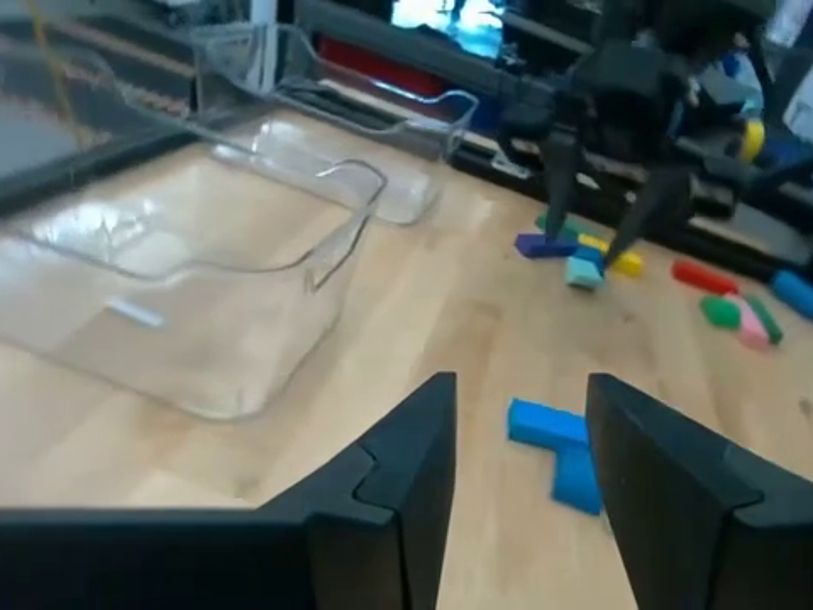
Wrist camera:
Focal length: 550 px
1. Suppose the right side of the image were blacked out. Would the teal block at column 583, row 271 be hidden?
Yes
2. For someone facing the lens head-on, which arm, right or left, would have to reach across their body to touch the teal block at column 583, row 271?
Right
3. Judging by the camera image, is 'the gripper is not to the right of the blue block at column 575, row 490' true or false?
True
